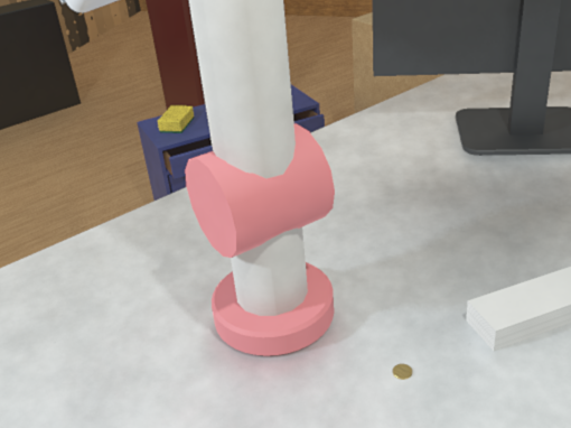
which farther the surface at (281, 171) or the surface at (460, 107):
The surface at (460, 107).
which farther the block located at (533, 307) or the surface at (436, 70):
The surface at (436, 70).
which farther the surface at (245, 78) or the surface at (502, 62):
The surface at (502, 62).
which farther the surface at (563, 74) or the surface at (292, 278):
The surface at (563, 74).
the surface at (292, 278) to the surface at (245, 78) straight line:
24 centimetres.
Distance (the block located at (533, 307), the surface at (502, 62)):
50 centimetres.
